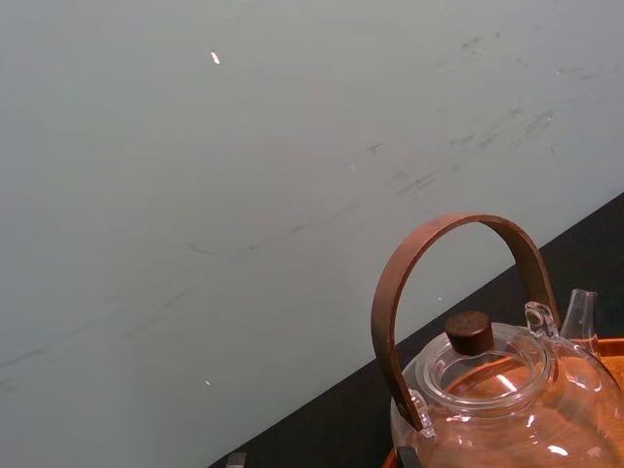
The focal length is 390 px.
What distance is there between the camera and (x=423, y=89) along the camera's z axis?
406 millimetres

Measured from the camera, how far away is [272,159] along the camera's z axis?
0.39m

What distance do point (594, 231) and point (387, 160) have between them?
10.05 inches

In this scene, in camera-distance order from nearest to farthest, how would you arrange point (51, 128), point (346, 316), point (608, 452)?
1. point (608, 452)
2. point (51, 128)
3. point (346, 316)

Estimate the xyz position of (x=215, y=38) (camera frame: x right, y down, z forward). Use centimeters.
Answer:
(-9.1, -18.0, 35.3)

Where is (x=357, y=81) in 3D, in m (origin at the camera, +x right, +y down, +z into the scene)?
(0.042, -0.154, 0.387)

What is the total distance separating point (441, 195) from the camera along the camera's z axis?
43.7 centimetres

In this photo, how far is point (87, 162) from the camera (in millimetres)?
351

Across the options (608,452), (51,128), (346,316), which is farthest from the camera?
(346,316)

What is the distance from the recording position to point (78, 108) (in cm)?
34.1

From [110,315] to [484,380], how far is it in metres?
0.34

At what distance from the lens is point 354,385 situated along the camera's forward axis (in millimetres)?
428

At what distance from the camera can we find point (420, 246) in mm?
201

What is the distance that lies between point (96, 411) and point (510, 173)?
52.5 cm

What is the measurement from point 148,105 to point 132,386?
0.28 metres

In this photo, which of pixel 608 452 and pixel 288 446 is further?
pixel 288 446

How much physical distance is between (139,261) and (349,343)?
244 mm

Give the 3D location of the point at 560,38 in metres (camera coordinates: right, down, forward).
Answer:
(0.271, -0.217, 0.424)

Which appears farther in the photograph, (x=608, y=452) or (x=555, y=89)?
(x=555, y=89)

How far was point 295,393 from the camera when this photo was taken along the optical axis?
450 millimetres

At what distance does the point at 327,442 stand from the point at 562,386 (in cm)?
24.5

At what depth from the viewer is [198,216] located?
38.2cm
